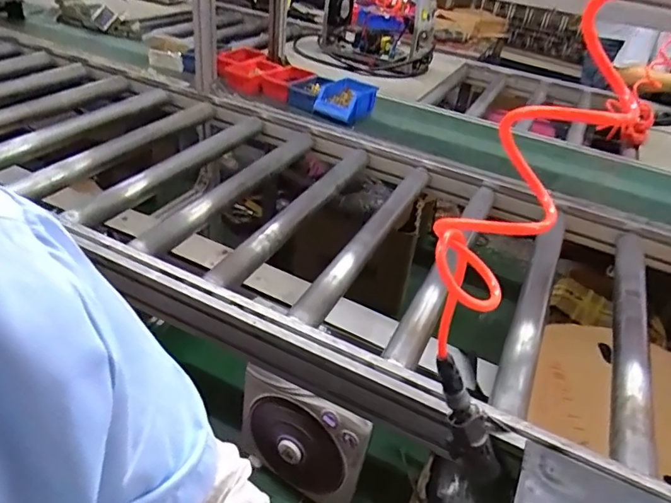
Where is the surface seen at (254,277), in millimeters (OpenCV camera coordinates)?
(-175, 55, 1081)

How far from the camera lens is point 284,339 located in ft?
2.152

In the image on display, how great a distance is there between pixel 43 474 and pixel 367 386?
0.456m

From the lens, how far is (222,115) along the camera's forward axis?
1.304 m

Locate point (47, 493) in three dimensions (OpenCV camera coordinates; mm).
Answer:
(-121, 102, 212)

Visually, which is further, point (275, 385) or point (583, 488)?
point (275, 385)

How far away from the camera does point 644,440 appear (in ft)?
1.930

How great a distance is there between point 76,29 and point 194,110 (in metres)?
0.574

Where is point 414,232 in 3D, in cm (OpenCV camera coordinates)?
(25.1, -6.1, 160.2)

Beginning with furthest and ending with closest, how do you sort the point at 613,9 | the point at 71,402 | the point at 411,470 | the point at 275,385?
the point at 411,470 > the point at 275,385 > the point at 613,9 > the point at 71,402

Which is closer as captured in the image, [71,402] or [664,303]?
[71,402]

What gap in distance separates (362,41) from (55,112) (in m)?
0.958

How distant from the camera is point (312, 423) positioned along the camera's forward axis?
1.101m

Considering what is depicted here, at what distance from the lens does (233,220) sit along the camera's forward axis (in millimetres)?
2098

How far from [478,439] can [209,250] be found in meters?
0.792

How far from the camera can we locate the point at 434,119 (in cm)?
135.9

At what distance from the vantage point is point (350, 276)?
0.815m

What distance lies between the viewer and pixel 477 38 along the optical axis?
2057 millimetres

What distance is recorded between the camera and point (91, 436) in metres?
0.203

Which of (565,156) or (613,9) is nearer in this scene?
(613,9)

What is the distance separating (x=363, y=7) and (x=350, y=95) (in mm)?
799

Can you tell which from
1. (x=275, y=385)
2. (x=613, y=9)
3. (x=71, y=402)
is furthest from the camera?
(x=275, y=385)

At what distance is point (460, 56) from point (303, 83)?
0.831 metres
